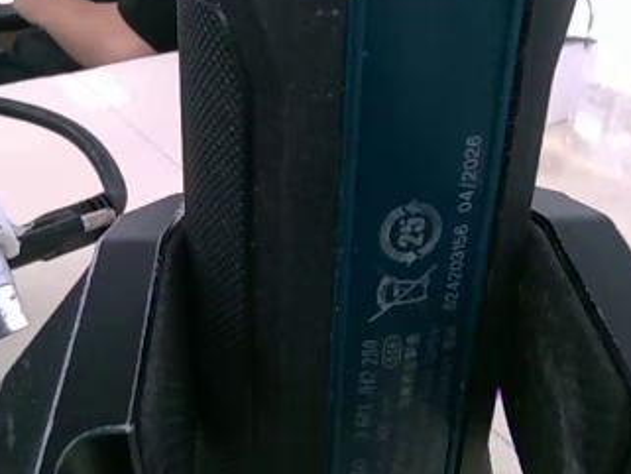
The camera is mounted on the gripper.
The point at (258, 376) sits 7.5 cm from the camera.
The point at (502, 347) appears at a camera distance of 8.1 cm.
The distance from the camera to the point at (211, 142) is 6.8 cm.
